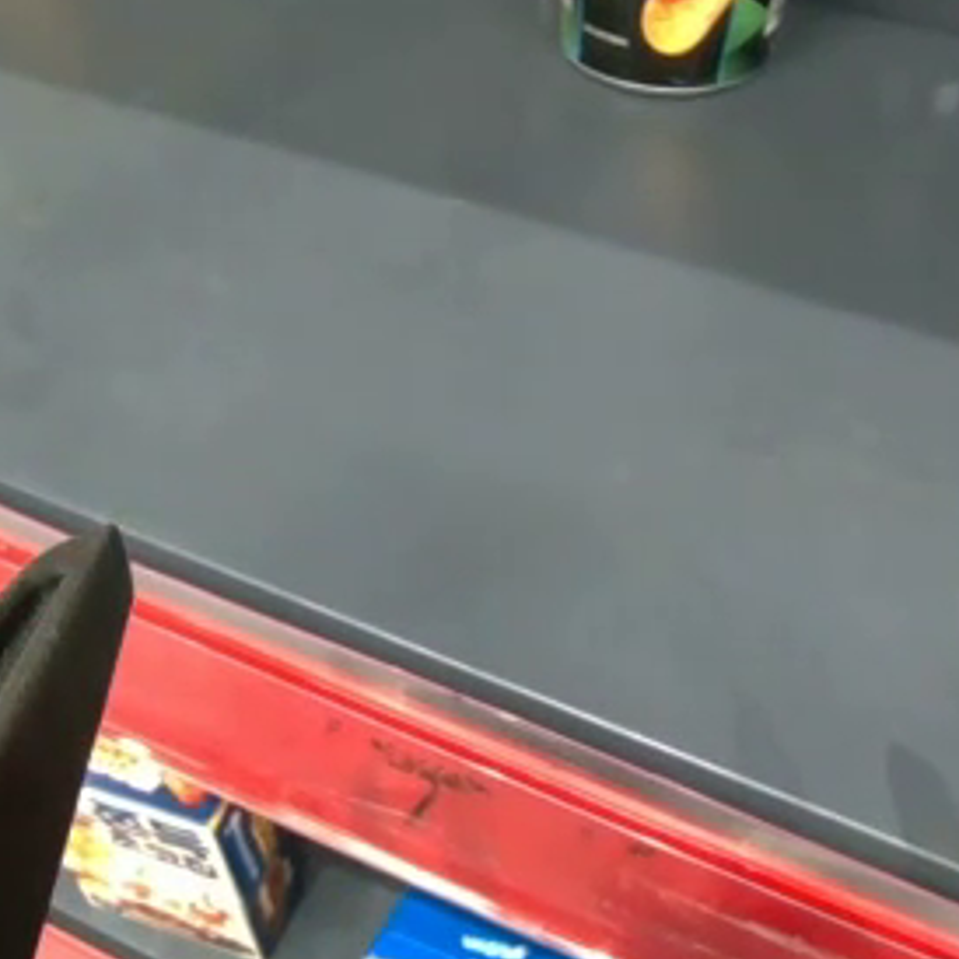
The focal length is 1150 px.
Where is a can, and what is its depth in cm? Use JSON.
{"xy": [666, 33], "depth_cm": 31.9}
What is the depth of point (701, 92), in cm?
31.2
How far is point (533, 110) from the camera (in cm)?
30.9
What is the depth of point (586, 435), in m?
0.244
